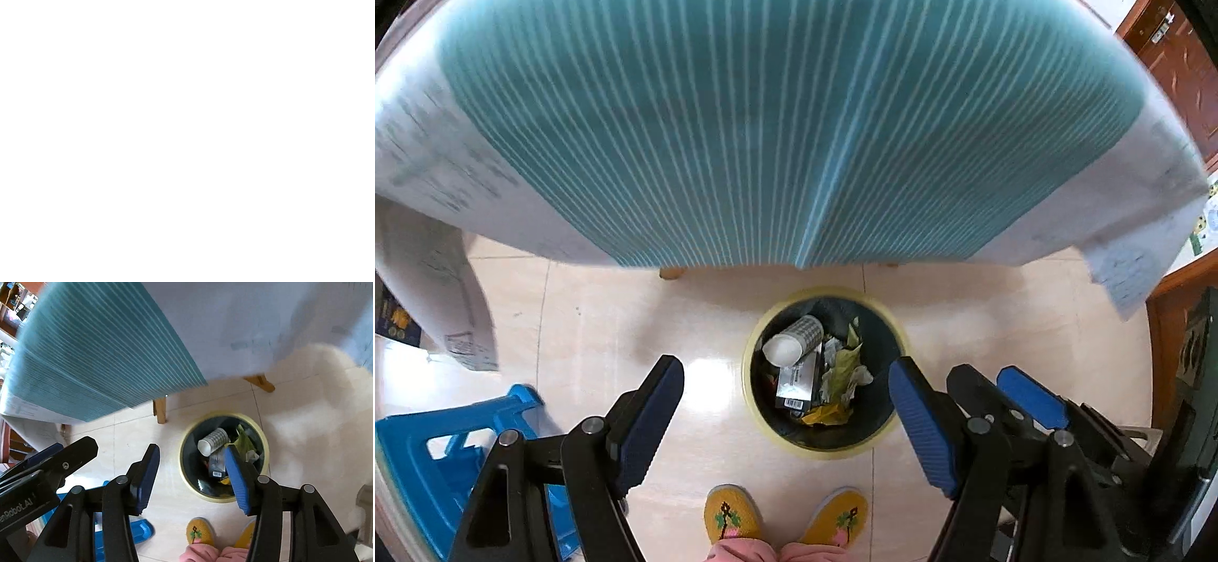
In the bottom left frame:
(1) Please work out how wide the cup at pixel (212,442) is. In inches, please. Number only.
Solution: 2.1
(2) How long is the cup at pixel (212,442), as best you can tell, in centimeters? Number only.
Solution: 10.2
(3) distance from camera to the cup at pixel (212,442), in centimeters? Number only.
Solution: 47.7
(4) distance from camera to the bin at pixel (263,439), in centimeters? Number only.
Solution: 35.7
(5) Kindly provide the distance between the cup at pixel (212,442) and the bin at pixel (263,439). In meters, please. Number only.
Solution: 0.165
